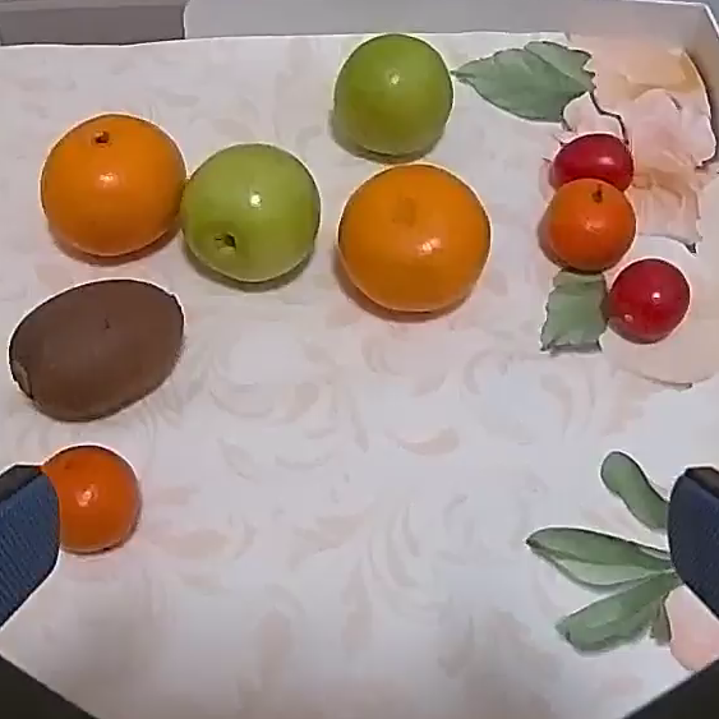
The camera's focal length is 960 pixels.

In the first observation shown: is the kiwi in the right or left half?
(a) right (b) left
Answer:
b
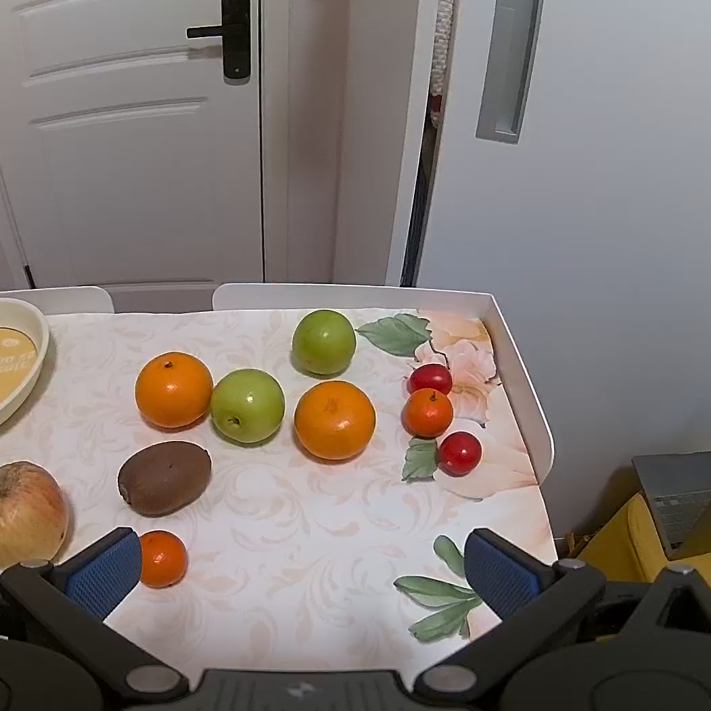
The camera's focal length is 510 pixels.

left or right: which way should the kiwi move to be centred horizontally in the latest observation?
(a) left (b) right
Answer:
b
